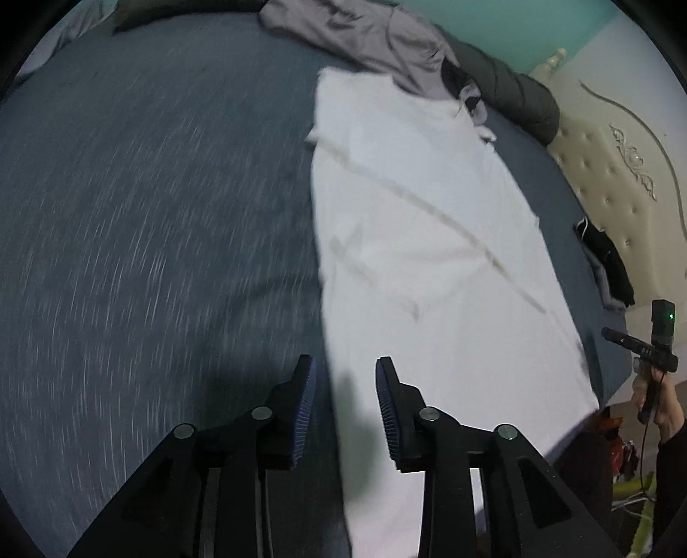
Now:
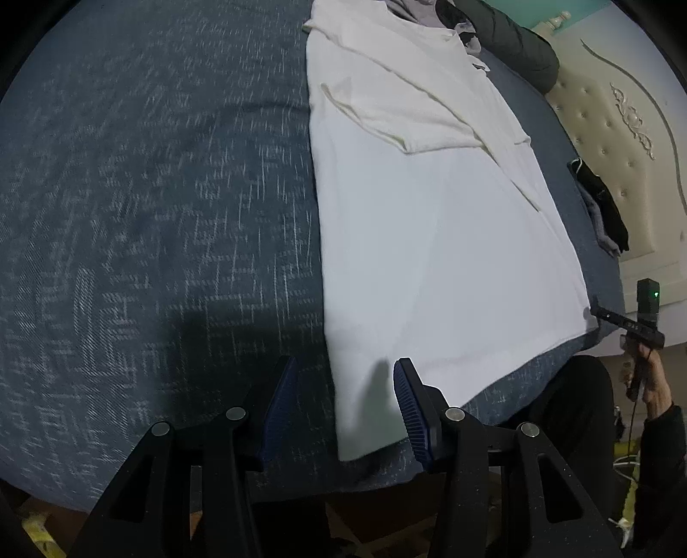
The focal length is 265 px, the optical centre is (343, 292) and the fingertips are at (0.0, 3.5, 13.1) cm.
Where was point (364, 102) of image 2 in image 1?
[374, 257]
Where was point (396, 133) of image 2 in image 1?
[408, 296]
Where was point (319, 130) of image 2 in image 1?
[332, 318]
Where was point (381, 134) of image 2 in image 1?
[393, 307]
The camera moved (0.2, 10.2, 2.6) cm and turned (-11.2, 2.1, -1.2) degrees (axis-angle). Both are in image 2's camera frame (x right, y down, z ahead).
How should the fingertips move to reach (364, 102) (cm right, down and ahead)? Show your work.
Match in image 1: (374, 257)
Lens distortion: too large to triangulate
Depth by eye ≈ 20.1 cm
Right of the camera ≈ 2.0 cm
Down from the camera ≈ -17.8 cm
From the fingertips = (right, down, depth) − fingertips = (2.0, -17.8, 20.1) − (0.0, 3.5, 13.1) = (2.0, -21.3, 7.0) cm
Is that point where the fingertips would close? no
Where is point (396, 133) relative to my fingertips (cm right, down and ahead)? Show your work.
Match in image 1: (408, 296)
Lens distortion: too large to triangulate
Depth by eye ≈ 20.7 cm
Right of the camera ≈ 4.9 cm
Down from the camera ≈ -14.5 cm
From the fingertips = (right, down, depth) − fingertips = (4.9, -14.5, 20.7) − (0.0, 3.5, 13.1) = (4.9, -18.0, 7.6) cm
Is that point where the fingertips would close? no
